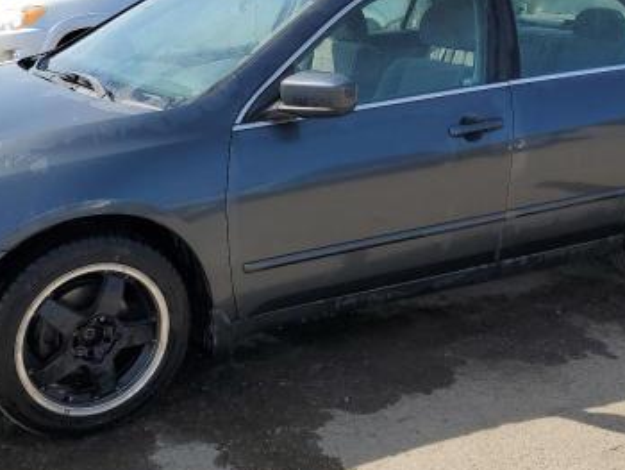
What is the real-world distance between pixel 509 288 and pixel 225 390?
5.93ft

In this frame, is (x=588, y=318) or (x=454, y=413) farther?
(x=588, y=318)

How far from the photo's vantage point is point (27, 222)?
2.69m

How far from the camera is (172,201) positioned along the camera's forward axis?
2.93 m

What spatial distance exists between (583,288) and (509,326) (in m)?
0.71

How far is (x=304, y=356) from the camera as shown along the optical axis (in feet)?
12.0

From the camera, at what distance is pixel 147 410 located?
3.19 meters

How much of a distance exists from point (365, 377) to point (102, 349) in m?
1.07

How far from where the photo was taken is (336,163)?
3.25 meters

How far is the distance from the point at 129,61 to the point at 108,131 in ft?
2.47

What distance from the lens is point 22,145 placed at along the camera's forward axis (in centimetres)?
284

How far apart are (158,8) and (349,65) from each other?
1118mm

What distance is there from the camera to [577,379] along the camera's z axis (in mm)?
3623

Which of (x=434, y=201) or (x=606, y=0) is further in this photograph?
(x=606, y=0)

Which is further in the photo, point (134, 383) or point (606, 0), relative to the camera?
point (606, 0)

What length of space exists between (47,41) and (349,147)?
577cm

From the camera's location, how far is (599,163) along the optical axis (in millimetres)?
4023

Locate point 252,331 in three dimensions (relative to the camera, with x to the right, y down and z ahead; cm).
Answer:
(-22, 36, 330)

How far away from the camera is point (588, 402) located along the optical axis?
3.43 m

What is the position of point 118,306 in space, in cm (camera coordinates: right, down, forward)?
(-65, 24, 296)

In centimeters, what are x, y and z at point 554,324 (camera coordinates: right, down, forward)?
(109, 40, 416)
